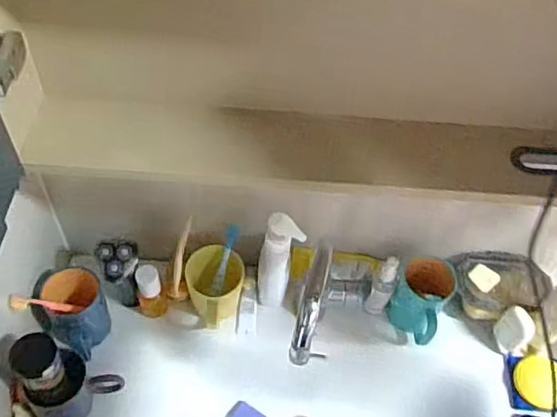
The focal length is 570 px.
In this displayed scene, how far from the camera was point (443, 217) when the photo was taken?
973mm

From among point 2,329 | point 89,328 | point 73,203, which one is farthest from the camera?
point 73,203

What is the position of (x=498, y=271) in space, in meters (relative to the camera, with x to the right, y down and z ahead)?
(0.345, 0.099, 0.891)

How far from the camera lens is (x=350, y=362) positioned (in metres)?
0.98

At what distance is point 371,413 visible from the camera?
0.94 metres

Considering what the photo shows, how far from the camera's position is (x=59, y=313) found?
78.6 centimetres

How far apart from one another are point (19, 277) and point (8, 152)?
0.29 metres

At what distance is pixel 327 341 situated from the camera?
1.00 meters

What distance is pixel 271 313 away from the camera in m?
0.94

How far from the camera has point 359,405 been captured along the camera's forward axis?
0.95 metres

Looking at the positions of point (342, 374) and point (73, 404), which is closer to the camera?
point (73, 404)

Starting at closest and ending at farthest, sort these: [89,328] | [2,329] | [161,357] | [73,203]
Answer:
[2,329] → [89,328] → [161,357] → [73,203]

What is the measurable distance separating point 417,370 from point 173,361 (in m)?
0.40

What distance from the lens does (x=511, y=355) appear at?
0.88 meters

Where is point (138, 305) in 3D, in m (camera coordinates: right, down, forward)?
(-0.215, 0.150, 0.874)

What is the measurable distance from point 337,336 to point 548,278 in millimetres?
353

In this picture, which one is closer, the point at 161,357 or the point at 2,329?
the point at 2,329

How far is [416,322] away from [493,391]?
0.520 feet

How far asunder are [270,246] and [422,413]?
38.8 centimetres

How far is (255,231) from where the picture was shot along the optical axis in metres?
0.85

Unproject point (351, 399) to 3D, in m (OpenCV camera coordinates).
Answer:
(0.122, 0.321, 0.956)

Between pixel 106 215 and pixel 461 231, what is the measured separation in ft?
2.07

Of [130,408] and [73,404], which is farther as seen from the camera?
[130,408]
